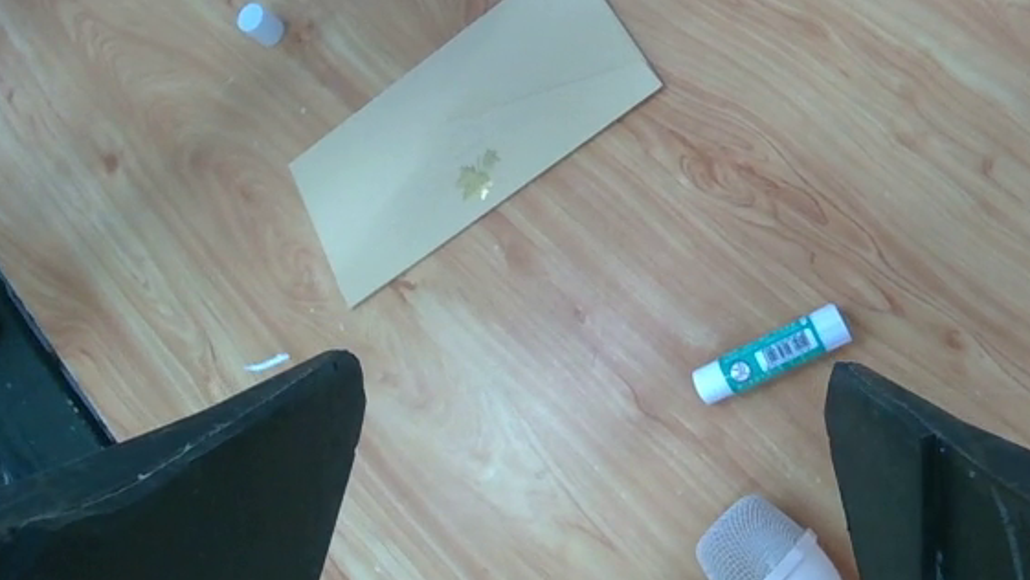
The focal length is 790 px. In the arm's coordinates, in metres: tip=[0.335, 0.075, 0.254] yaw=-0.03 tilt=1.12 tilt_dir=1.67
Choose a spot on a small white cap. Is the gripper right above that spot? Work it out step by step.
Small white cap: at (827, 318)
Spot straight below the gripper: (749, 429)
Error right in the picture ~ 0.040 m
Error up in the picture ~ 0.048 m
Picture right, in the arm's axes = (cos(yaw), sin(yaw)) = (cos(-0.03), sin(-0.03)) = (1.000, -0.030)
Picture up, in the arm's axes = (-sin(yaw), cos(yaw)) = (0.030, 1.000)
Move = error right * picture right + error up * picture up = 0.040 * (1.000, -0.030) + 0.048 * (0.030, 1.000) = (0.041, 0.047) m
New position = tip + move = (0.335, 0.075) + (0.041, 0.047) = (0.376, 0.122) m
Length of the move = sqrt(0.041**2 + 0.047**2) = 0.062 m
Lined up (within 0.02 m)? 0.062 >= 0.02, so no
